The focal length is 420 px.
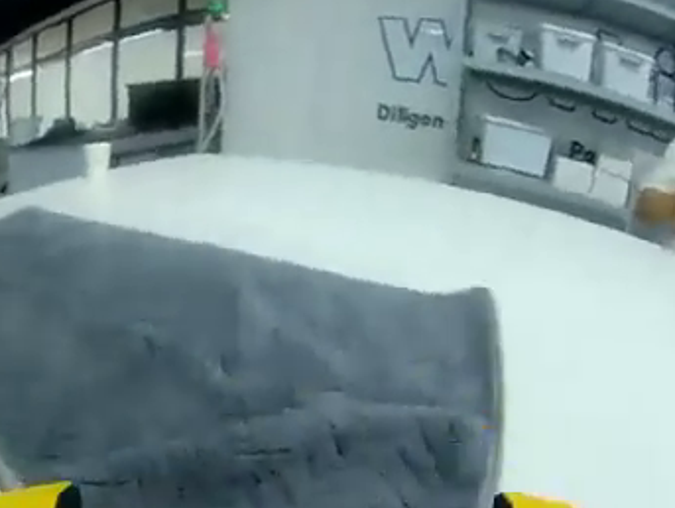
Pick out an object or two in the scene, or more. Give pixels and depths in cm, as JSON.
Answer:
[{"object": "towel", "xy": [189, 388], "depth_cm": 22.2}]

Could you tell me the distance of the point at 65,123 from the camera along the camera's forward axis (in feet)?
7.953

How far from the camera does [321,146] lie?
9.340 ft

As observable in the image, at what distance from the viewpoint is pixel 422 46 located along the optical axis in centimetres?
246.4

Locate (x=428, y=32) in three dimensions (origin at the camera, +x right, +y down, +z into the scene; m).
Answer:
(0.633, -1.451, 2.418)

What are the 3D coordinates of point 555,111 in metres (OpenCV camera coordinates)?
(1.383, -0.914, 2.250)

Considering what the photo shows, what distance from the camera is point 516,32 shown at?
1.832 metres

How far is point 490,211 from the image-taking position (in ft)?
2.701

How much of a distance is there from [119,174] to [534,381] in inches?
39.85

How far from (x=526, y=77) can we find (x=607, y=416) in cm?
196.5

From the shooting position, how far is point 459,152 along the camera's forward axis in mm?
2362

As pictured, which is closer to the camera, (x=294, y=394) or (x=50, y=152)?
(x=294, y=394)

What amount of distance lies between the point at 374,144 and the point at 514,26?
1270 millimetres

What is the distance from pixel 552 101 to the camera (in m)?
2.243

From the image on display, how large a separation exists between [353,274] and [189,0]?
414.3 cm

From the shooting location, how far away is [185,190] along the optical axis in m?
0.762

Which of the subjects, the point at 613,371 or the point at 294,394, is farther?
the point at 613,371

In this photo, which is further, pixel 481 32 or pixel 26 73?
pixel 26 73
